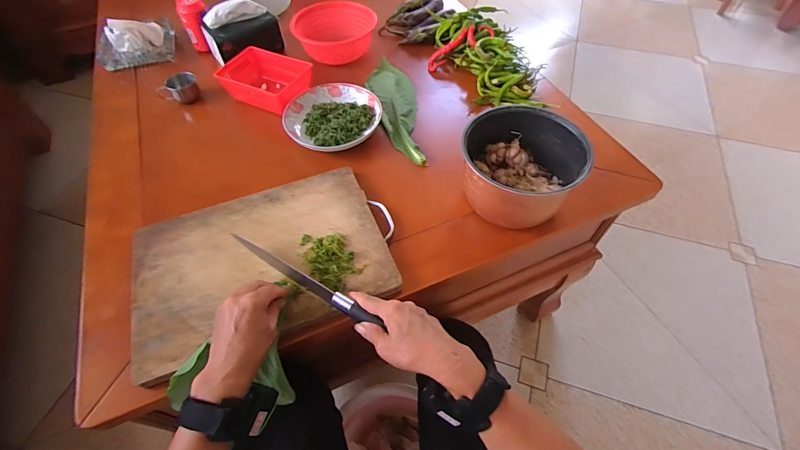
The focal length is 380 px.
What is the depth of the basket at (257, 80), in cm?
73.4
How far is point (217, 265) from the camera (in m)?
0.50
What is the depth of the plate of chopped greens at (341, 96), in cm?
67.7
